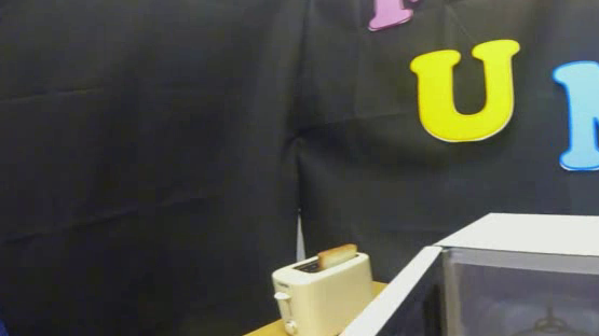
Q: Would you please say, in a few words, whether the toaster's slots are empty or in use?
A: In use, with bread sticking out
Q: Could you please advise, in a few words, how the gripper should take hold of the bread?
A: Gently, by its exposed top edge
Q: Give the 3D distance separating pixel <169, 91> and pixel <198, 306>. A rough figure will do.
A: They're about 704 millimetres apart.
Q: Please report the distance between the lens and pixel <379, 78>. A rough figure will do.
A: 1045 millimetres, roughly.
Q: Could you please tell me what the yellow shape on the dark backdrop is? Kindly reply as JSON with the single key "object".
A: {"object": "letter U"}
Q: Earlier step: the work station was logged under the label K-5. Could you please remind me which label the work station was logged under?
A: K-5
